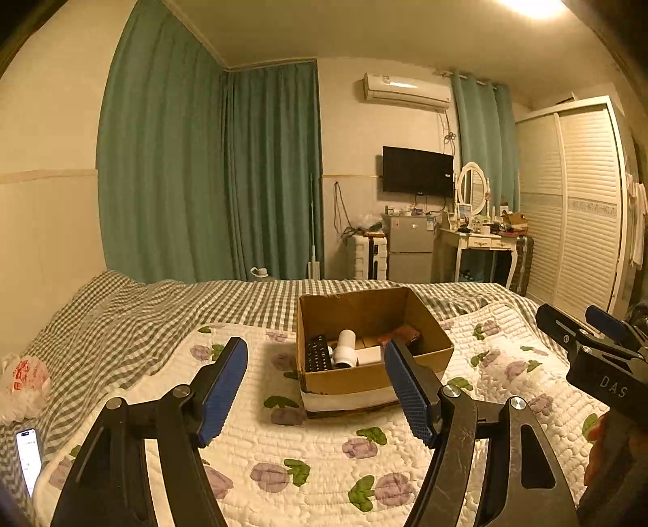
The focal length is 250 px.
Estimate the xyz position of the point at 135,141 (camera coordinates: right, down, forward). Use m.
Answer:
(-0.913, -0.695, 0.885)

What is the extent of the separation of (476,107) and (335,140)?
162.0cm

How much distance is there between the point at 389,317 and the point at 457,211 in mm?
2063

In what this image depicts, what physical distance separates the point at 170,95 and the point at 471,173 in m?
2.59

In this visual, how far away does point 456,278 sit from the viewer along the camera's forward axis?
6.192 feet

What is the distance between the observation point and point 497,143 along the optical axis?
1794 millimetres

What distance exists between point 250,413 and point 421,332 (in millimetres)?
309

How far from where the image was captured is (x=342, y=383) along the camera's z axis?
28.7 centimetres

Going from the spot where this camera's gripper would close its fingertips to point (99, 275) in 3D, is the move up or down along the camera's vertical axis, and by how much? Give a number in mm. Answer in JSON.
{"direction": "up", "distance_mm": 43}

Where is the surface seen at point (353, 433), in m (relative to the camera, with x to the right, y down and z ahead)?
(0.055, 0.217, 0.296)

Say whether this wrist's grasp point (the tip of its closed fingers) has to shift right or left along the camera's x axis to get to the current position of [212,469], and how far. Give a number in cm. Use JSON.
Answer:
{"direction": "left", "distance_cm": 11.7}

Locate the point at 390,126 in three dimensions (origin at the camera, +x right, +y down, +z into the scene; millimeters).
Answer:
(720, -1419, 1946)

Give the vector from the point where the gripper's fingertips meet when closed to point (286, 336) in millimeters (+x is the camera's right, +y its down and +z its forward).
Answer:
(-55, 82, 355)

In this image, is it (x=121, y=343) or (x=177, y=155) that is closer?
(x=121, y=343)

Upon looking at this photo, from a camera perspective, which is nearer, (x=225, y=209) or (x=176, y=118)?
(x=176, y=118)

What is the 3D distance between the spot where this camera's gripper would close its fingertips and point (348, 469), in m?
0.23

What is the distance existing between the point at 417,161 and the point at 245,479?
7.909ft

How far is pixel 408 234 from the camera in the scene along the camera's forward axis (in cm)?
187.5

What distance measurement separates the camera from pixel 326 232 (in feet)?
7.55

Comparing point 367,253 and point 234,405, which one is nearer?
point 234,405

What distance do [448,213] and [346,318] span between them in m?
2.04

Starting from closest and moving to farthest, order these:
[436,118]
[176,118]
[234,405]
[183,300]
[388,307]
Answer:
[234,405] → [388,307] → [183,300] → [176,118] → [436,118]

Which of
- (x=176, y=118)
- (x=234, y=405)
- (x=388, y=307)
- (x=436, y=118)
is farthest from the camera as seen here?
(x=436, y=118)

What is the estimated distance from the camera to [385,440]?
27.4 cm

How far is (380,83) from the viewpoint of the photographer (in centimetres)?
168.2

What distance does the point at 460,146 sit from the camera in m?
1.94

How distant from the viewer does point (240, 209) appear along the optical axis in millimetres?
2279
